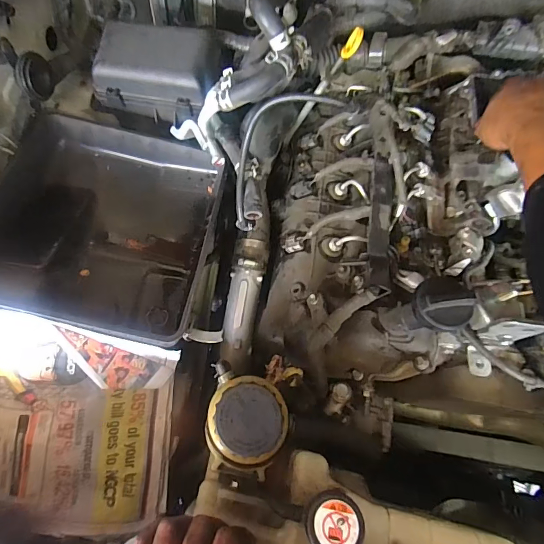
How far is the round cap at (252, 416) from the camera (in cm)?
38.2
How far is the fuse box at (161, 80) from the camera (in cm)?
61.3
